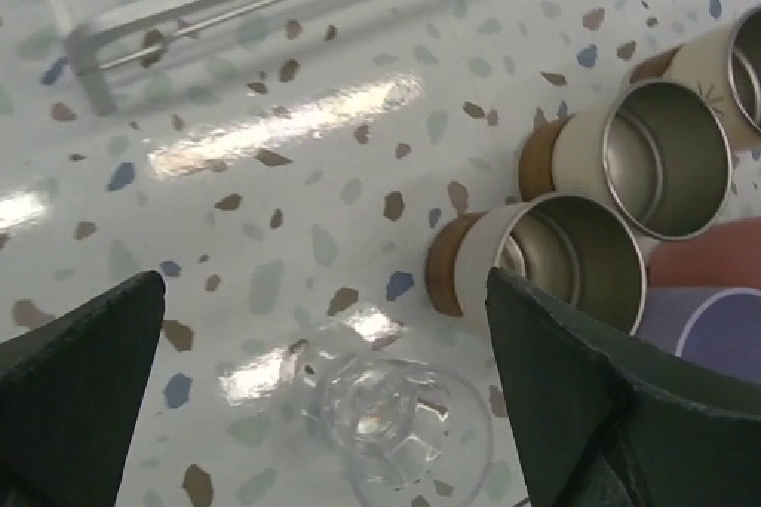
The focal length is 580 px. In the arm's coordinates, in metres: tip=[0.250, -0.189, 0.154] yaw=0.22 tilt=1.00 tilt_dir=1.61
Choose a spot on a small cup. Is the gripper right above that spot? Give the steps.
Small cup: pixel (650, 154)
Going straight down, the gripper lands at: (254, 268)
Offset right in the image ≈ 0.211 m
Offset up in the image ≈ 0.063 m
Image right, in the arm's axes = (cos(yaw), sin(yaw)) = (cos(0.22), sin(0.22)) = (0.976, 0.218)
Image up, in the arm's axes = (-sin(yaw), cos(yaw)) = (-0.218, 0.976)
Move = offset right * image right + offset up * image up = 0.211 * (0.976, 0.218) + 0.063 * (-0.218, 0.976) = (0.192, 0.107) m
Target = tip + move = (0.250, -0.189) + (0.192, 0.107) = (0.442, -0.082) m
Distance to move = sqrt(0.192^2 + 0.107^2) = 0.220 m
Lined up (within 0.02 m)? 0.220 >= 0.02, so no
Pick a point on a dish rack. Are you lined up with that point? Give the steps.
Dish rack: pixel (202, 6)
Going straight down, the gripper lands at: (254, 268)
Offset right in the image ≈ -0.033 m
Offset up in the image ≈ 0.091 m
Image right, in the arm's axes = (cos(yaw), sin(yaw)) = (cos(0.22), sin(0.22)) = (0.976, 0.218)
Image up, in the arm's axes = (-sin(yaw), cos(yaw)) = (-0.218, 0.976)
Move = offset right * image right + offset up * image up = -0.033 * (0.976, 0.218) + 0.091 * (-0.218, 0.976) = (-0.052, 0.082) m
Target = tip + move = (0.250, -0.189) + (-0.052, 0.082) = (0.198, -0.107) m
Distance to move = sqrt((-0.052)^2 + 0.082^2) = 0.097 m
Lined up (within 0.02 m)? 0.097 >= 0.02, so no
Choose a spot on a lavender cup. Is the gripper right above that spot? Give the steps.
Lavender cup: pixel (736, 332)
Going straight down, the gripper lands at: (254, 268)
Offset right in the image ≈ 0.217 m
Offset up in the image ≈ -0.029 m
Image right, in the arm's axes = (cos(yaw), sin(yaw)) = (cos(0.22), sin(0.22)) = (0.976, 0.218)
Image up, in the arm's axes = (-sin(yaw), cos(yaw)) = (-0.218, 0.976)
Move = offset right * image right + offset up * image up = 0.217 * (0.976, 0.218) + (-0.029) * (-0.218, 0.976) = (0.218, 0.019) m
Target = tip + move = (0.250, -0.189) + (0.218, 0.019) = (0.468, -0.170) m
Distance to move = sqrt(0.218^2 + 0.019^2) = 0.219 m
Lined up (within 0.02 m)? 0.219 >= 0.02, so no
